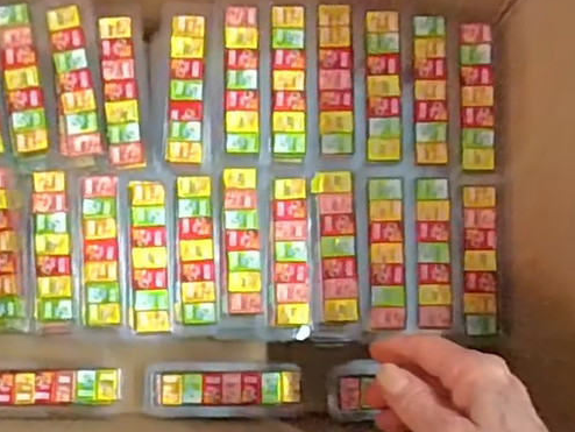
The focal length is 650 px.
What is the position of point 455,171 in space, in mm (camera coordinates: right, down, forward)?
(136, -35, 537)

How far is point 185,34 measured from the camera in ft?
1.81

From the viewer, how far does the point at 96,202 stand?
20.77 inches

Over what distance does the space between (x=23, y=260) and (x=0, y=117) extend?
11.9cm

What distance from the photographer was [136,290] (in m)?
0.52

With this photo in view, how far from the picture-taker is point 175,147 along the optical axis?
0.55 metres

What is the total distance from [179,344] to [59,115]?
229mm

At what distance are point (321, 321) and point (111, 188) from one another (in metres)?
0.20

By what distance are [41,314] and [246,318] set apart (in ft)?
0.54

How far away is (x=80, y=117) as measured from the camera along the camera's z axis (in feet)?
1.76

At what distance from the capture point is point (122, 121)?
0.55 metres

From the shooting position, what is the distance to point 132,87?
55.0 centimetres

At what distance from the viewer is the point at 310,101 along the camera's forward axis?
54.7cm

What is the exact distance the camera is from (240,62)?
55.2cm

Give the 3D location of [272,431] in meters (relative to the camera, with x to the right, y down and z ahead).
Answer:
(-0.012, 0.183, 0.538)

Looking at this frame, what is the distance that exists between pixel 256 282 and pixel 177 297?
0.07m

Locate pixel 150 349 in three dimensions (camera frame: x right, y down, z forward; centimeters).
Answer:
(-12.9, 12.7, 60.4)

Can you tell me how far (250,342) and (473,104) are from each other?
0.28 m
